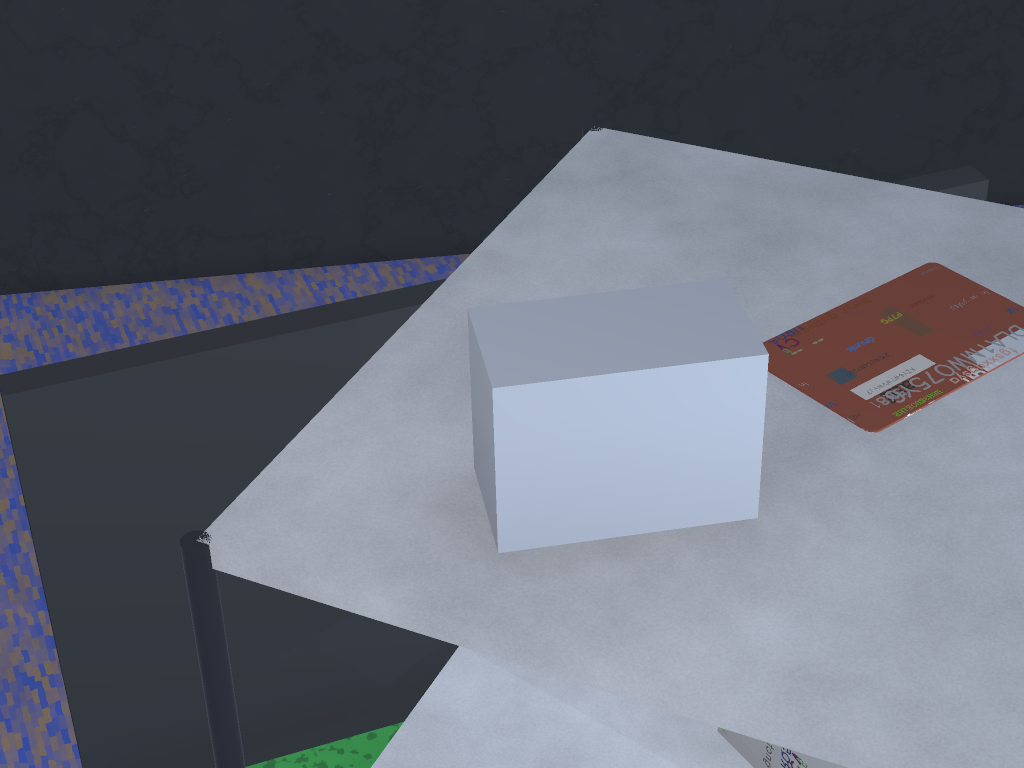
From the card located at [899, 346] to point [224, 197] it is 268.9 cm.
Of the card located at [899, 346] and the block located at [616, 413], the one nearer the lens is the block.
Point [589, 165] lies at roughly 66.4 cm from the camera.
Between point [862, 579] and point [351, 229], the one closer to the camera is point [862, 579].
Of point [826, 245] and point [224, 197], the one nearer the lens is point [826, 245].
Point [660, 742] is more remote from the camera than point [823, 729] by 21.4 cm.
